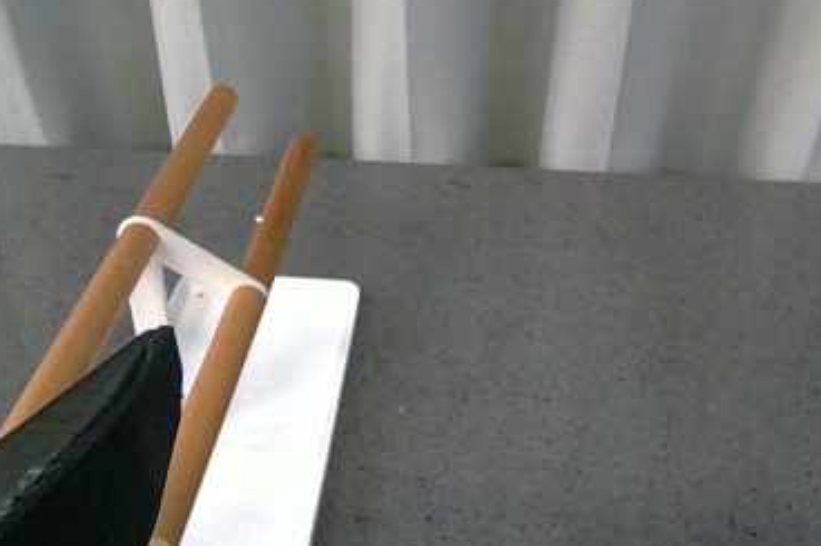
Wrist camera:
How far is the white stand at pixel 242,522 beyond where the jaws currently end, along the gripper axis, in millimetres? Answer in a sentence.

Depth-wise, along the approach, the white stand at pixel 242,522 lies in front of the fingers by 193 millimetres.

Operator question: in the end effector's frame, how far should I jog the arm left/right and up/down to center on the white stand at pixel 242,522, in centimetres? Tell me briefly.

Move the gripper 10 centimetres left and 27 centimetres down.

